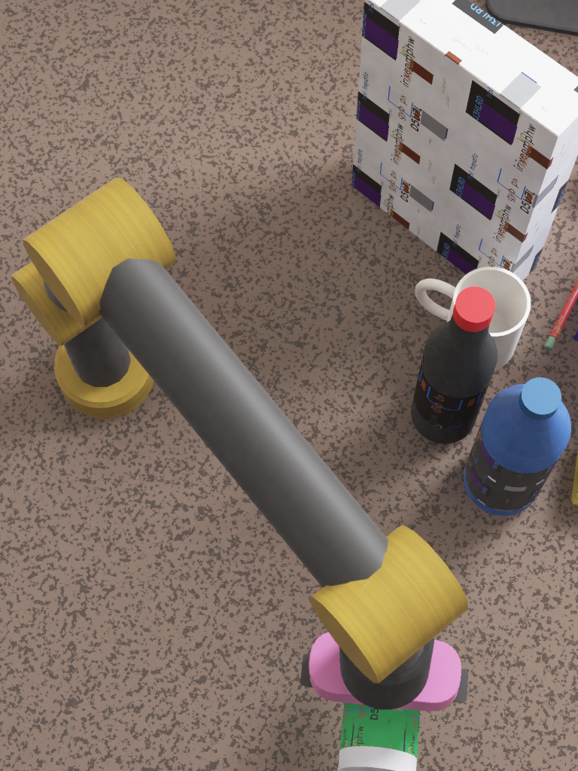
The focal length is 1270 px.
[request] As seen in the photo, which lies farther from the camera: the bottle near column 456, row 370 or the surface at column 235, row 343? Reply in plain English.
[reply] For the bottle near column 456, row 370 versus the surface at column 235, row 343, the deeper object is the surface at column 235, row 343.
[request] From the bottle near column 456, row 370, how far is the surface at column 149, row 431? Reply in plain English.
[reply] Straight-line distance, the bottle near column 456, row 370 to the surface at column 149, row 431: 30.6 cm.
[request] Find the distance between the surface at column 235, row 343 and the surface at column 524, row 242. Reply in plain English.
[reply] Straight-line distance, the surface at column 235, row 343 to the surface at column 524, row 242: 28.4 cm.
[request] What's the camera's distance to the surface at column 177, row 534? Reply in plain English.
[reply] From the viewpoint of this photo, the surface at column 177, row 534 is 113.0 cm away.
